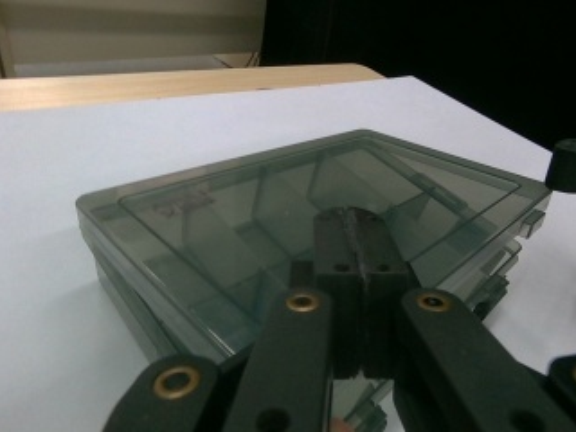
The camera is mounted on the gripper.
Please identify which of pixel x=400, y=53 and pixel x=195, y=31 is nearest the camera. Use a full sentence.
Out of pixel x=400, y=53 and pixel x=195, y=31, closest to the camera is pixel x=400, y=53.
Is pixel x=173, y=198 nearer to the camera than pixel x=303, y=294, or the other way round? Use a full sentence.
Of pixel x=303, y=294 and pixel x=173, y=198, the one in front from the camera's view is pixel x=303, y=294.
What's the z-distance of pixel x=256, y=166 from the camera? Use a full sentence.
The distance between the camera and pixel x=256, y=166 comes out to 22.7cm.
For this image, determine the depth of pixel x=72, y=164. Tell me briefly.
Pixel x=72, y=164 lies at roughly 25.6cm from the camera.
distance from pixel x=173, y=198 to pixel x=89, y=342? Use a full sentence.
In the real scene, pixel x=173, y=198 and pixel x=89, y=342 are separated by 7.1cm, point to point.
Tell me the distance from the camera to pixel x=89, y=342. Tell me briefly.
The range from the camera to pixel x=89, y=342 is 16.9cm.
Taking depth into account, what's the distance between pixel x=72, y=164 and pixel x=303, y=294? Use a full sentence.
The vector from pixel x=72, y=164 to pixel x=303, y=294 has a length of 23.7cm.
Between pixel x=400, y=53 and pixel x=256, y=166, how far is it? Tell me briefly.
Between pixel x=256, y=166 and pixel x=400, y=53, the distance is 106.7cm.
